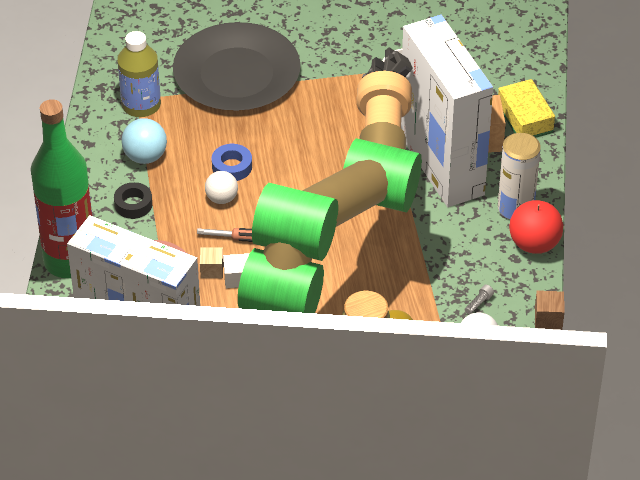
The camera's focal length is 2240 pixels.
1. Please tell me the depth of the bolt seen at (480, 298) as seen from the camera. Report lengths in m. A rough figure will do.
3.1m
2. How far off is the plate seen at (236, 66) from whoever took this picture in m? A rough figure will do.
3.4m
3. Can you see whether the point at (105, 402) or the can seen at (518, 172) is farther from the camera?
The can seen at (518, 172)
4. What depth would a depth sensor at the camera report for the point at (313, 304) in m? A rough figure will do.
2.9m
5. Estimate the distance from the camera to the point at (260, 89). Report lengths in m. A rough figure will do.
3.4m
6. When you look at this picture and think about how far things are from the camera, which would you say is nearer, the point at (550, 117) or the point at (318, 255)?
The point at (318, 255)
